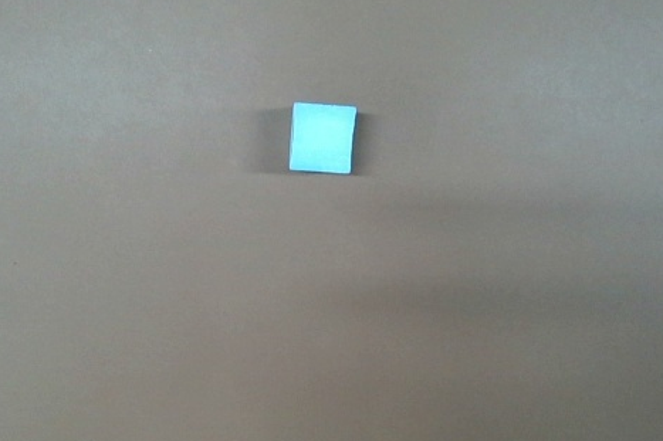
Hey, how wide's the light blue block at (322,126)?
About 0.058 m across.

